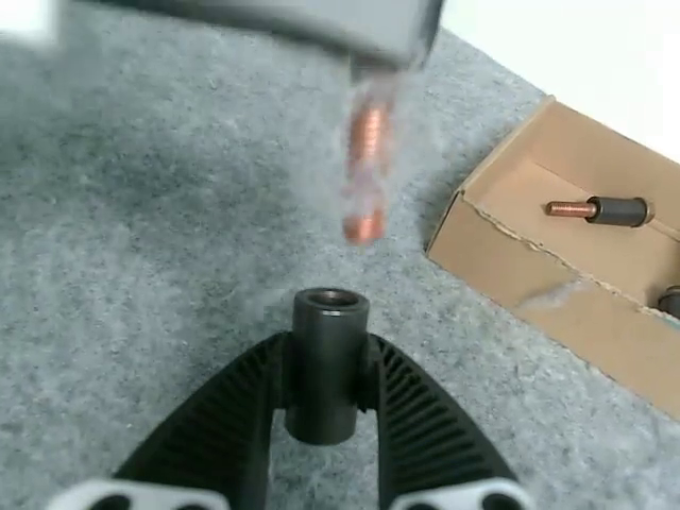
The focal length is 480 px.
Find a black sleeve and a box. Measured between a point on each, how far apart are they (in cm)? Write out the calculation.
Black sleeve: at (328, 356), depth ~ 11.1 cm
Box: at (510, 265), depth ~ 24.0 cm
Offset in the image plane ~ 8.7 cm
Depth offset = 24.0 - 11.1 = 12.9 cm
Distance = sqrt(offset in the image plane**2 + depth offset**2) = sqrt(8.7**2 + 12.9**2) = 15.6 cm
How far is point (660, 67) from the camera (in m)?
0.380
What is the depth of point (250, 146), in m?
0.303
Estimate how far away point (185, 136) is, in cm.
29.5
